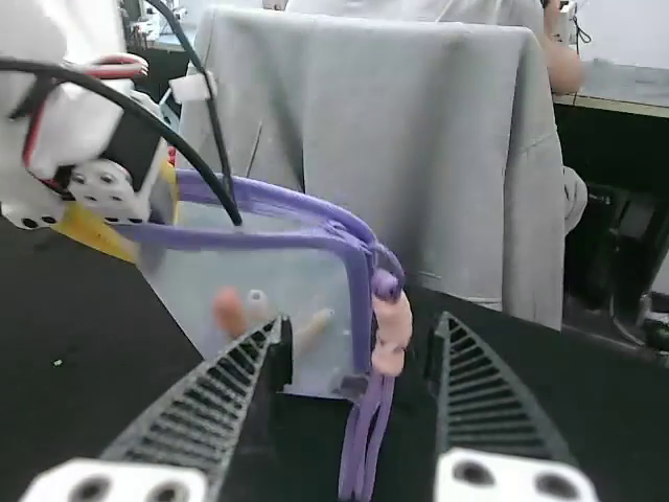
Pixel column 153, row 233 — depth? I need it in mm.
225

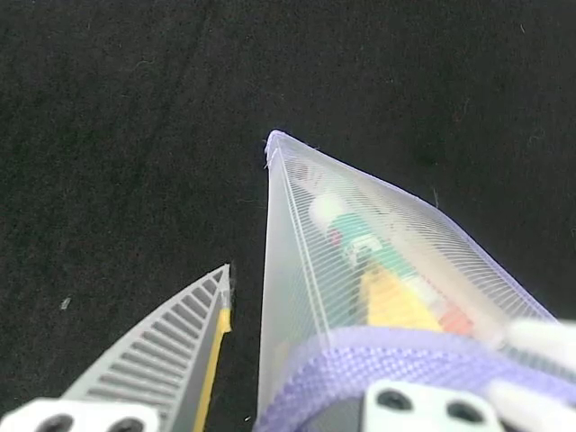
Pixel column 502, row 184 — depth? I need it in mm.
301

